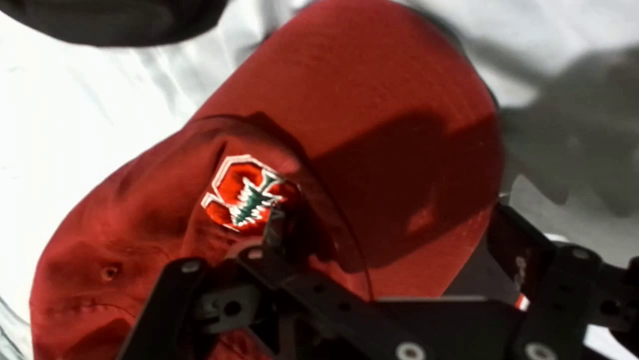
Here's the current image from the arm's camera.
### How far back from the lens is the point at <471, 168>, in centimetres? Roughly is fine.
15 centimetres

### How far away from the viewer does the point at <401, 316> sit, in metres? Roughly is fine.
0.09 metres

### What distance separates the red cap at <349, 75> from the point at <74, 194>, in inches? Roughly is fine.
14 inches

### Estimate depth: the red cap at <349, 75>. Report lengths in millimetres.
137 millimetres

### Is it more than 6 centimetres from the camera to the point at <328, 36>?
yes

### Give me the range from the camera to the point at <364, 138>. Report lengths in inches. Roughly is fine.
5 inches

